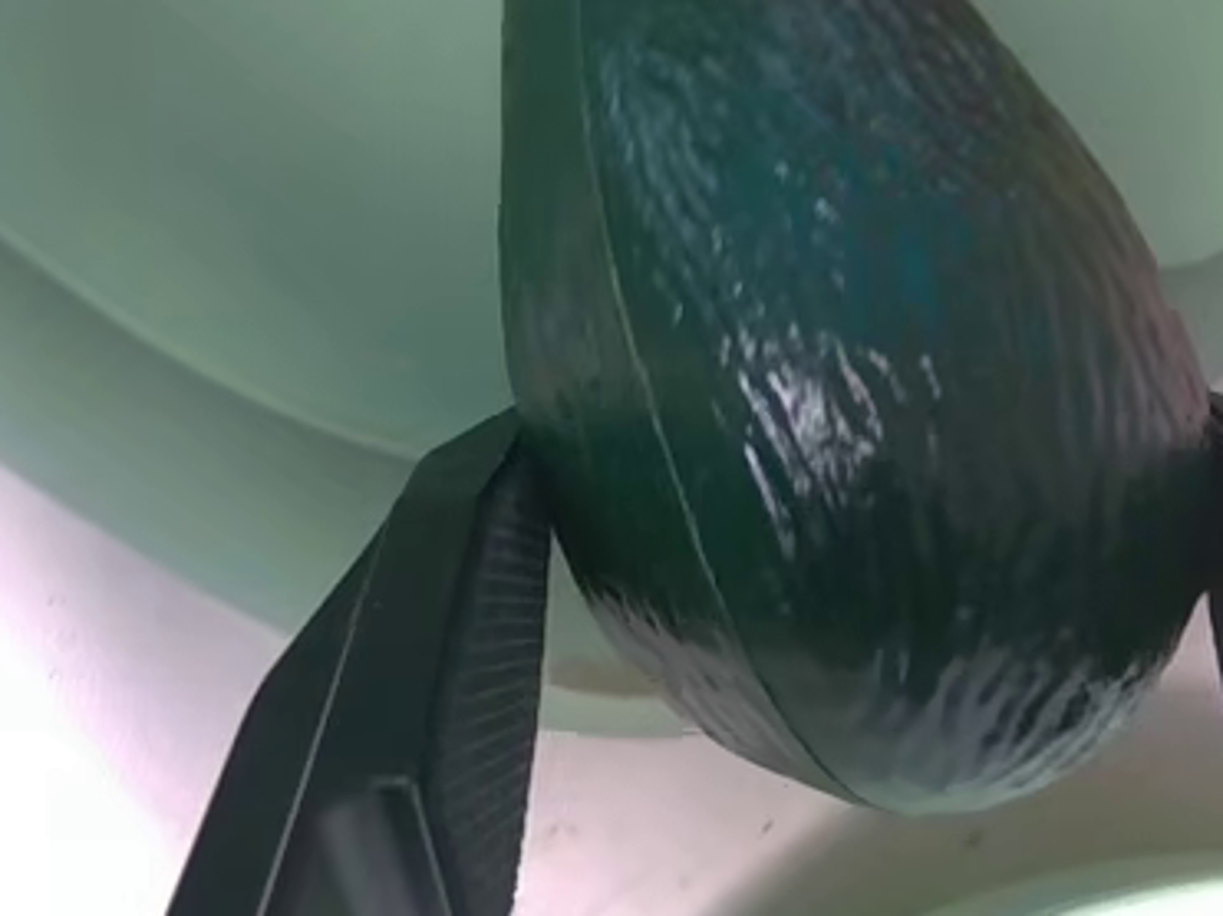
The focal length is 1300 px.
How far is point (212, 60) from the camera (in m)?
0.13
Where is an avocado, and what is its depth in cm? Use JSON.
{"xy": [858, 380], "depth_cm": 9.0}
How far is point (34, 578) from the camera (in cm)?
13.3
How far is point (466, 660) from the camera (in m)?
0.09
